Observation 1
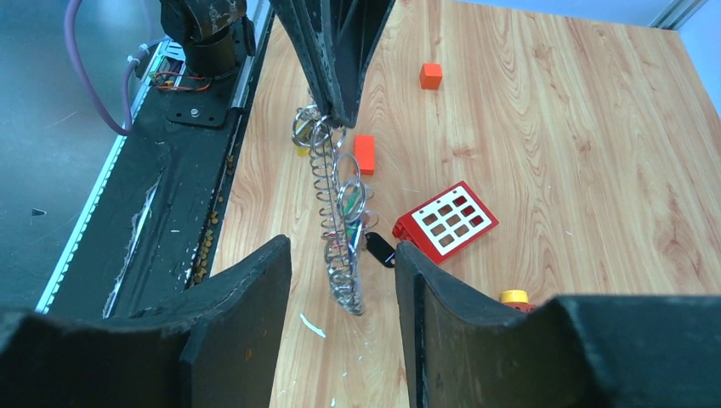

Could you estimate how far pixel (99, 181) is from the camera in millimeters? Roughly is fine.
406
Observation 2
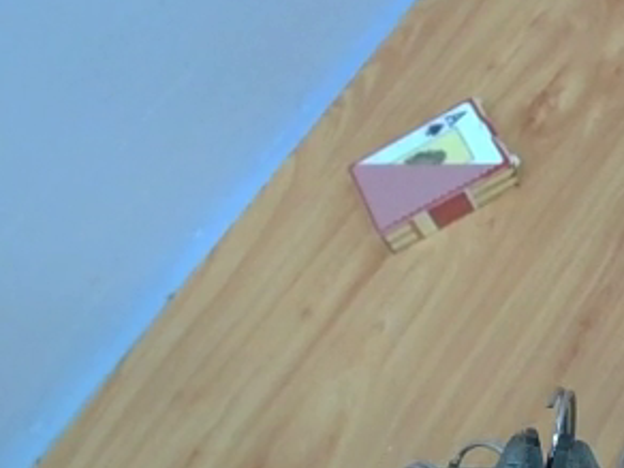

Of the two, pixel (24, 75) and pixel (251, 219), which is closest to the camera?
pixel (24, 75)
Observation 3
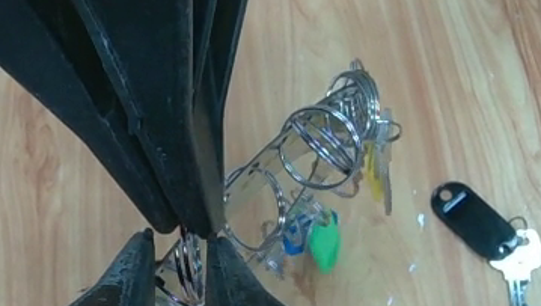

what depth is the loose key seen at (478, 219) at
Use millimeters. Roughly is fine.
349
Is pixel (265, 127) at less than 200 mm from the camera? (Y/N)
N
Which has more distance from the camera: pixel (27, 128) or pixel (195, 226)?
pixel (27, 128)
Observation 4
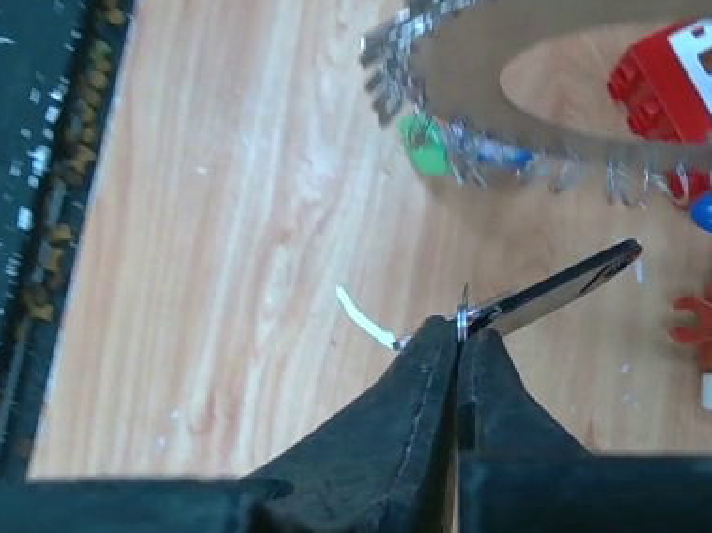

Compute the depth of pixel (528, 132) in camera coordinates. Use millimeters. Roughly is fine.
194
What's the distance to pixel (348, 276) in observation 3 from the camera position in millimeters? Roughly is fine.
355
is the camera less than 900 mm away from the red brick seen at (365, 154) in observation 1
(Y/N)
Y
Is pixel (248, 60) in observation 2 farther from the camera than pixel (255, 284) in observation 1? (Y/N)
Y
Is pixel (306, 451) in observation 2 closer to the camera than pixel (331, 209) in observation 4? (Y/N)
N
